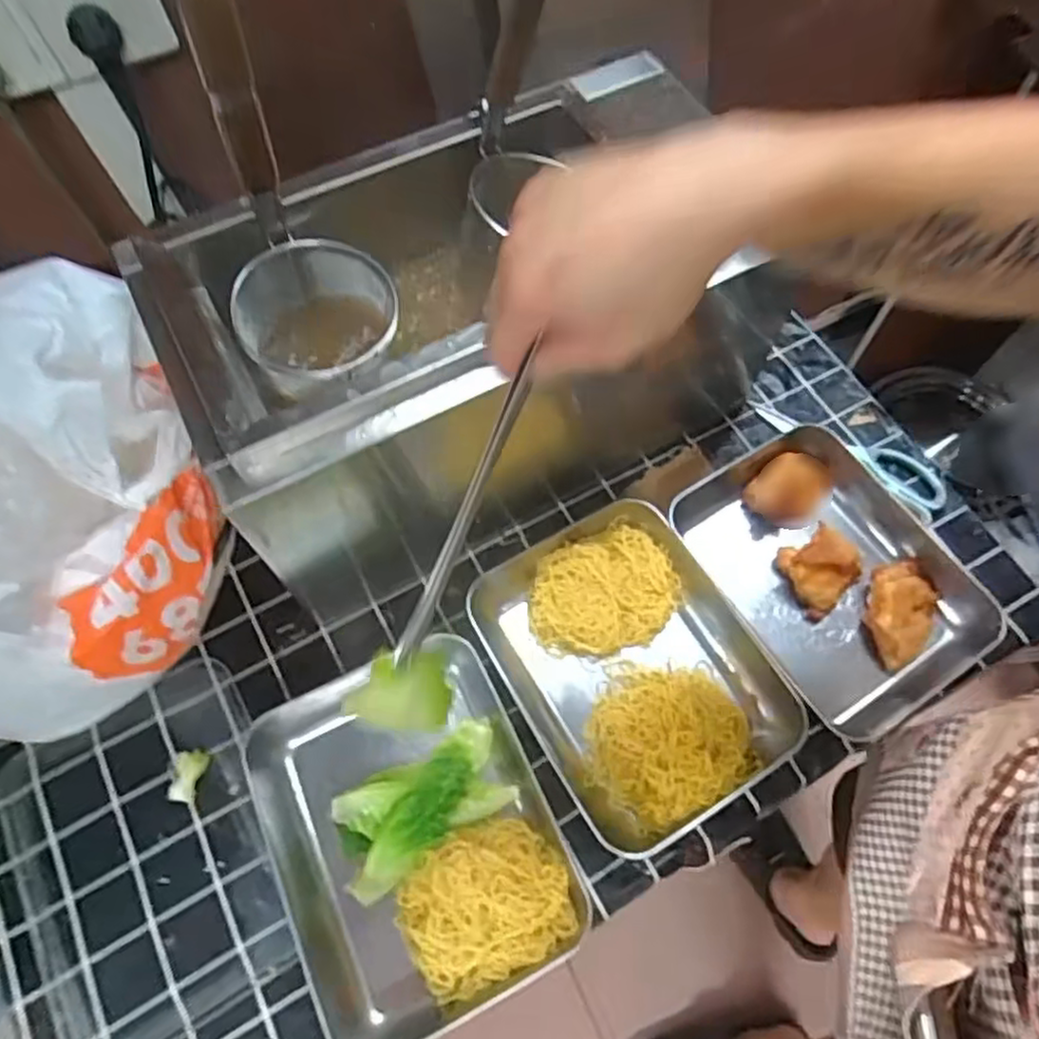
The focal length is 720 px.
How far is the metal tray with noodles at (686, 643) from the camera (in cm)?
61.5
